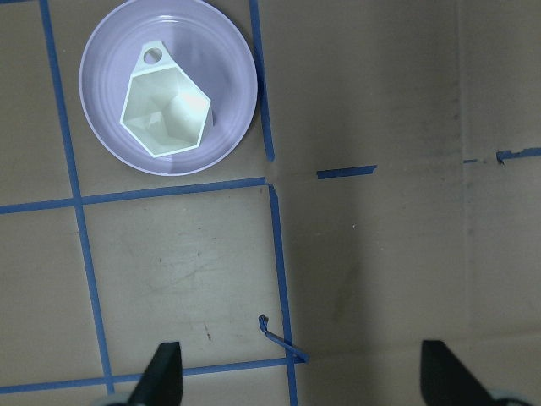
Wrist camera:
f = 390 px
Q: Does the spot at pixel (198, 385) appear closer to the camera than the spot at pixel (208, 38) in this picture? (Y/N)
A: N
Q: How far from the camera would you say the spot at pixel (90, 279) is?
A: 49.5 cm
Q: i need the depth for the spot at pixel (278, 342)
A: 51.1 cm
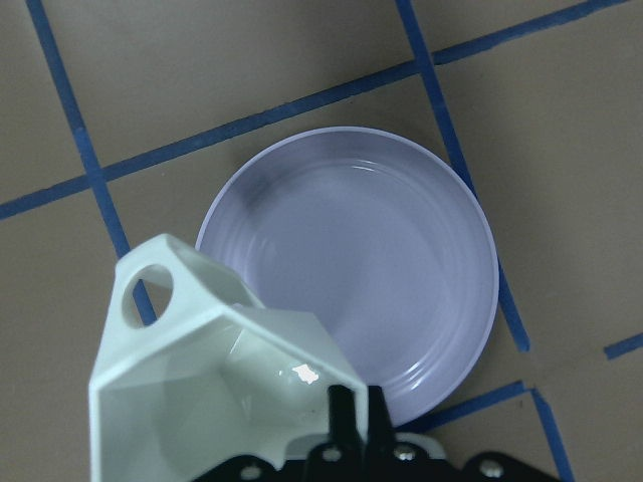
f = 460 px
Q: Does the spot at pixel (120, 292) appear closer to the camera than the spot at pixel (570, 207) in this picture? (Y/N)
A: Y
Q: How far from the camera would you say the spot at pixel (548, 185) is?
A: 32.8 cm
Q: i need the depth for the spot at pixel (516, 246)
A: 32.9 cm
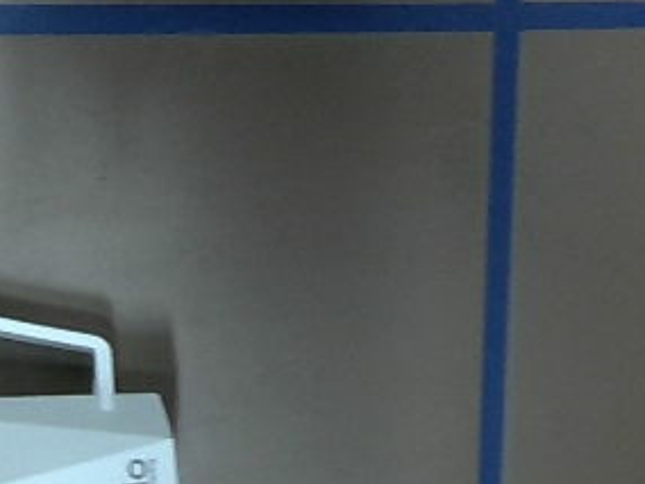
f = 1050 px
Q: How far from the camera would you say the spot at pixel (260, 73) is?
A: 35.2 cm
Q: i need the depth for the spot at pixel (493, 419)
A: 40.5 cm
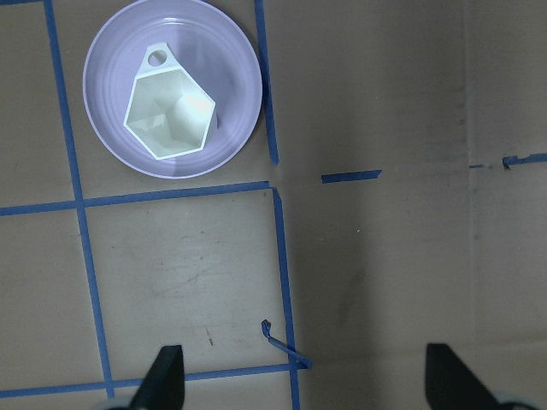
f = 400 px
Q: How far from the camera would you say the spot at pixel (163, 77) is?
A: 37.7 cm
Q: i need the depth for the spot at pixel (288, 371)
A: 51.6 cm
